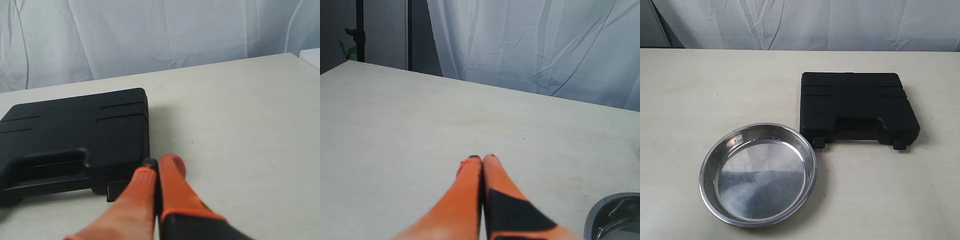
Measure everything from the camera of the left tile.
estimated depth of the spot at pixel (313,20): 71.0 centimeters.
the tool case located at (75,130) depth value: 39.4 centimeters.
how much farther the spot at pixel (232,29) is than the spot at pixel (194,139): 29.6 centimeters.
